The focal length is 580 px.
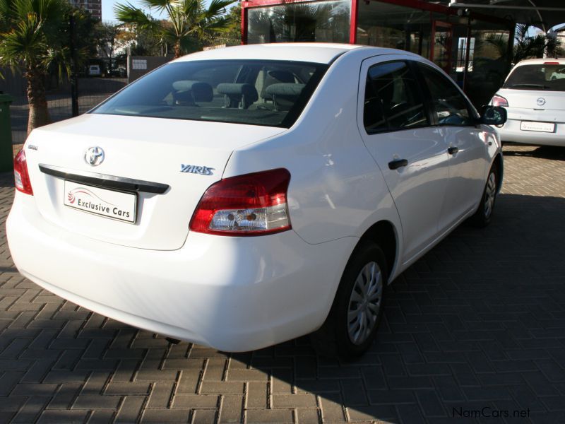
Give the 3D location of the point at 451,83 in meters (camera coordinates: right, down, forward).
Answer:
(1.39, -1.06, 4.79)

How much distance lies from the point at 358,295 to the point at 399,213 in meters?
0.59

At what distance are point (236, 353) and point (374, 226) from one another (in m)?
1.08

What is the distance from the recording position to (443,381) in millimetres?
3123

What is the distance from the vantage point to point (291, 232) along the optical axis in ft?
8.36

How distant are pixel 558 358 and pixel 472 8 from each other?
1173 cm

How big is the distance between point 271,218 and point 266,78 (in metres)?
1.24

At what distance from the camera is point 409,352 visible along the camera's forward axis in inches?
135

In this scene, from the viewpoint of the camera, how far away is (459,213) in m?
4.82

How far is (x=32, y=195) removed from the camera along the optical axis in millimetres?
3064

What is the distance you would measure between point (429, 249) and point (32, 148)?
273cm

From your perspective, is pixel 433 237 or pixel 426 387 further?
pixel 433 237

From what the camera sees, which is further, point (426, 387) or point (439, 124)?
point (439, 124)

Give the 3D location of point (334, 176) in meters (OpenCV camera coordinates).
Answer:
(0.25, -0.17, 2.82)

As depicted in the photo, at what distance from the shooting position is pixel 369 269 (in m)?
3.25

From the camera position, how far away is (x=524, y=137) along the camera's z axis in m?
9.90

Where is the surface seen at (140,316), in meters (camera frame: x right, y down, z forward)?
(-0.65, 0.48, 2.67)

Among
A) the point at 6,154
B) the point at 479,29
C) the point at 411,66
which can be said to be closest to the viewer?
the point at 411,66

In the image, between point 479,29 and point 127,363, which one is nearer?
point 127,363

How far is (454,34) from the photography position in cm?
1272

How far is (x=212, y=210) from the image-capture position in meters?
2.46

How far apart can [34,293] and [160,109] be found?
5.83ft

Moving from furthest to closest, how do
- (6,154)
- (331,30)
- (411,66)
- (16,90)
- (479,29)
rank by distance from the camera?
(16,90), (479,29), (331,30), (6,154), (411,66)
